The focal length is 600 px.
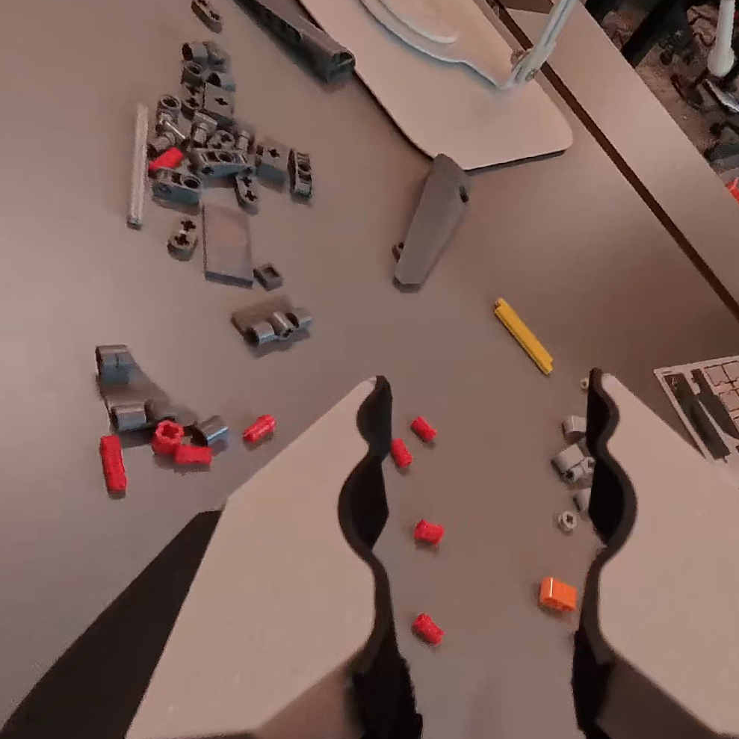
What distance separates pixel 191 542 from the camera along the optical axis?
0.295ft

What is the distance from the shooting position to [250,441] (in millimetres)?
201

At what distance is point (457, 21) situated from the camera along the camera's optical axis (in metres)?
0.415

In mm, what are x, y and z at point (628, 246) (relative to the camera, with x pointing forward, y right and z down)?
(387, 176, -82)

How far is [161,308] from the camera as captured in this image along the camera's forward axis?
216 millimetres

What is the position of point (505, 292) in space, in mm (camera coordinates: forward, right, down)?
(302, 72, -38)

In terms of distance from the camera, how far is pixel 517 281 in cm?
31.1

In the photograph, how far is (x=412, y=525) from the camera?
20.8 cm

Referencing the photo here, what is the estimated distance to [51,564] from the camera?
163 mm

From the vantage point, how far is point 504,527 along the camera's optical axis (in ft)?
0.731

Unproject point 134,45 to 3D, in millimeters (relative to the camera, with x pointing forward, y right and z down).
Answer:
(278, -86, -125)

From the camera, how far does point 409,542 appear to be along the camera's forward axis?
8.02 inches
